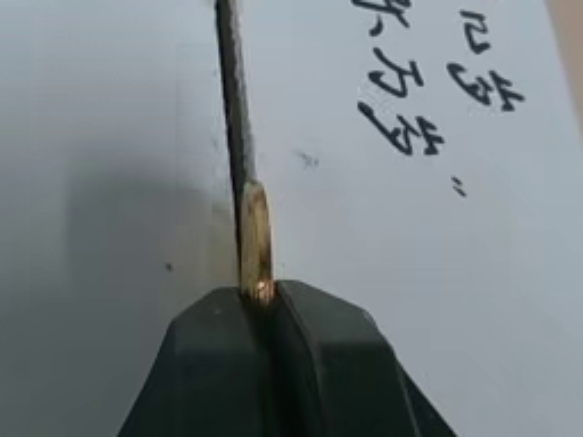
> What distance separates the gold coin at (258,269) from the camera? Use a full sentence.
The distance between the camera and the gold coin at (258,269) comes out to 10.2 centimetres.
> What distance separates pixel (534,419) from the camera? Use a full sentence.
The distance between the camera and pixel (534,419) comes out to 12.4 centimetres.
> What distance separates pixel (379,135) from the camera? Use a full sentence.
The distance between the camera and pixel (379,135) comes out to 13.4 centimetres.
